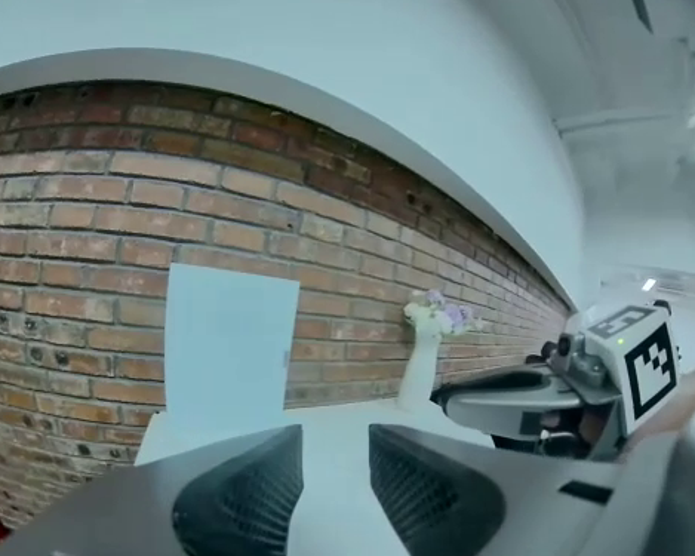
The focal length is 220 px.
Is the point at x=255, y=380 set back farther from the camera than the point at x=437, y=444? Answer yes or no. yes
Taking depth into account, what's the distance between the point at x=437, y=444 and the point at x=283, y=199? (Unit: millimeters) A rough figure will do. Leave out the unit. 524
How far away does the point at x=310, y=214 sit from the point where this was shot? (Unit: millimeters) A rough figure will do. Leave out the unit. 531
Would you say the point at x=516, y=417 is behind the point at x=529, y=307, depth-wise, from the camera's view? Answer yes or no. no
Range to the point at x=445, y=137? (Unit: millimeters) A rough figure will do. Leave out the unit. 562
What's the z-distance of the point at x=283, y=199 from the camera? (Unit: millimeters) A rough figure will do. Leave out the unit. 498
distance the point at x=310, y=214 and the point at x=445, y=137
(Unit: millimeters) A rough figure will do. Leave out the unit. 431
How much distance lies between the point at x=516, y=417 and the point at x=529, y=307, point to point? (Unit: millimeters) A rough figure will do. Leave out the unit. 1640
